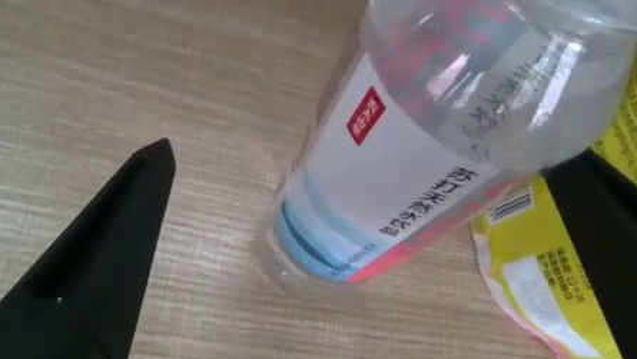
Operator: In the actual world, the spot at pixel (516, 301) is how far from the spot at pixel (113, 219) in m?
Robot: 0.217 metres or so.
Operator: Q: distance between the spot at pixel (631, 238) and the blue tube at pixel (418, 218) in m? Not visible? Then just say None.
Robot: None
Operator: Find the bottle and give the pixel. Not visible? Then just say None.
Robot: (435, 120)
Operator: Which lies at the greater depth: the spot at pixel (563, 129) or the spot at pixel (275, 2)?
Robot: The more distant is the spot at pixel (275, 2).
